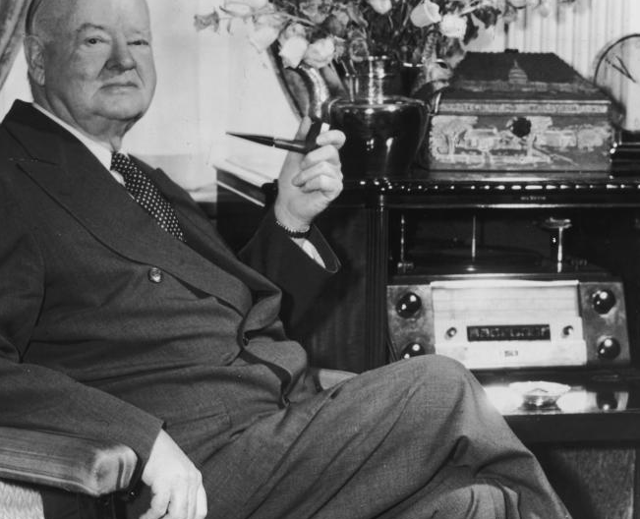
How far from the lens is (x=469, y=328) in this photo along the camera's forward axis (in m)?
2.74

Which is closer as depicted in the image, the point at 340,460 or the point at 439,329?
the point at 340,460

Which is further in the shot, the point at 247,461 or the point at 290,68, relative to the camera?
the point at 290,68

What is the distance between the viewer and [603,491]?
2956mm

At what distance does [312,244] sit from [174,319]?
0.41 meters

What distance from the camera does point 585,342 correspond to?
9.12 feet

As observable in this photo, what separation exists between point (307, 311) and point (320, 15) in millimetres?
672

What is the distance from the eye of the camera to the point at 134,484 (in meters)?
1.74

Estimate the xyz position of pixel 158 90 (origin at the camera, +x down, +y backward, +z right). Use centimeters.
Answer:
(-43, -316, -41)

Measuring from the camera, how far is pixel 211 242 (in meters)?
2.31

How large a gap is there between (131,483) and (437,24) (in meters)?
1.46

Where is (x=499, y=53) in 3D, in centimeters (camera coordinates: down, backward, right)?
(-49, -296, 43)

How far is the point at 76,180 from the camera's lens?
212 centimetres

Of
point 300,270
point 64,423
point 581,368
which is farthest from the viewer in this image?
point 581,368

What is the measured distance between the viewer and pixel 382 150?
2619 millimetres

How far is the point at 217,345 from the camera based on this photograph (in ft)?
6.95

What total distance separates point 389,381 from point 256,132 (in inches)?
55.5

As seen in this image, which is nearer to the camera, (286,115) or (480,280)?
(480,280)

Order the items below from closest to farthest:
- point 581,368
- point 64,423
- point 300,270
point 64,423 < point 300,270 < point 581,368

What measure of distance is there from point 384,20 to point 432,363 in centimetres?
105

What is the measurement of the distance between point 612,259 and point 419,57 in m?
0.67

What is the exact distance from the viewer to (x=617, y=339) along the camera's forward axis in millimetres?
2795

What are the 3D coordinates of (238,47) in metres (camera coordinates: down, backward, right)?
(-0.54, -3.17, -0.21)
